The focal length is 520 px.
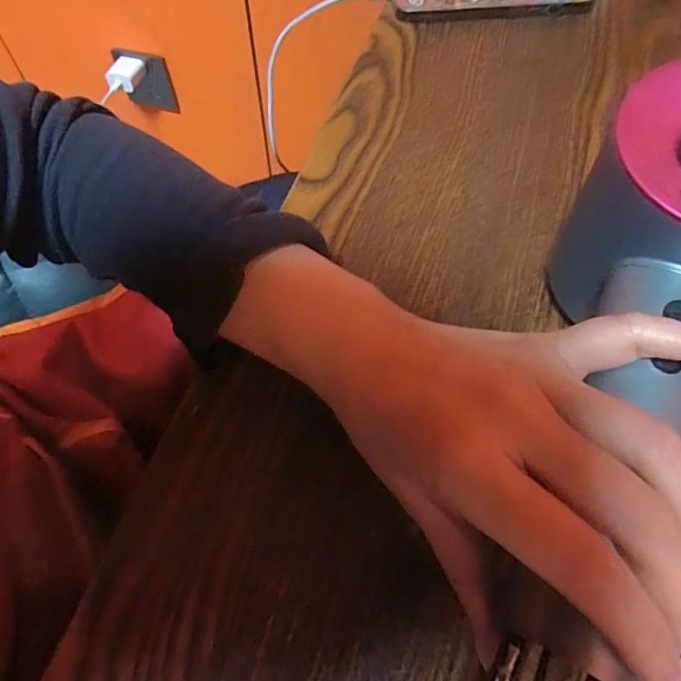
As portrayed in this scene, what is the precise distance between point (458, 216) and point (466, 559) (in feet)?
0.593

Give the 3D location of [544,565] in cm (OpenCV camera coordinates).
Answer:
(5.0, 5.6, 13.4)

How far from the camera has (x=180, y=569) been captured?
0.199 m

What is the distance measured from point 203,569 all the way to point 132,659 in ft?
0.120

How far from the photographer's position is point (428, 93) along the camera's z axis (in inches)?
12.99

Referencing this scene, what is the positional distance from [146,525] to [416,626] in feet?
0.357

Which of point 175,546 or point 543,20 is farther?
point 543,20

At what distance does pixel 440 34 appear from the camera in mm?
358

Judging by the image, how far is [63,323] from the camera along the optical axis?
1.385ft

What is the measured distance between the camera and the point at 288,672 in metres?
0.186

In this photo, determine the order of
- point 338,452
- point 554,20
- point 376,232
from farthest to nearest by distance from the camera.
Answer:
point 554,20 > point 376,232 > point 338,452

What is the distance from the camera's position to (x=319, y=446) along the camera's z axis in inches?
8.86

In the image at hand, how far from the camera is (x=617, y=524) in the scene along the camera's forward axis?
133 mm

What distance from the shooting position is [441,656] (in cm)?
18.8

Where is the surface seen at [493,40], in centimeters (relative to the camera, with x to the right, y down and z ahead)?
(10.3, -20.5, 35.3)

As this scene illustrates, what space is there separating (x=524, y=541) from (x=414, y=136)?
0.819 ft

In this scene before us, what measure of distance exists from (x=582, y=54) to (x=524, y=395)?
0.971ft

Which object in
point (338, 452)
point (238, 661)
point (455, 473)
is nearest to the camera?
point (455, 473)

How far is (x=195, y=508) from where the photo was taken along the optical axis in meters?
0.209

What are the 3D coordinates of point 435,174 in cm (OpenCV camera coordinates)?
(5.4, -9.6, 30.0)

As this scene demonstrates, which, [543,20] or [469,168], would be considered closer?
[469,168]

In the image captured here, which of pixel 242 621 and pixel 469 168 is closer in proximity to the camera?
pixel 242 621
